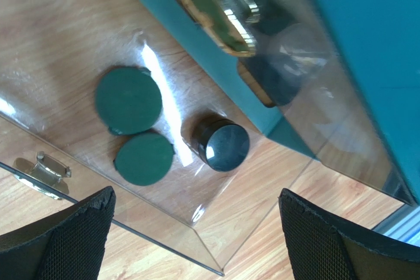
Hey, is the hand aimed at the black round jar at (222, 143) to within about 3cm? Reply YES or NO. NO
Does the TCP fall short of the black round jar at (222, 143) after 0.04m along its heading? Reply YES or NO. YES
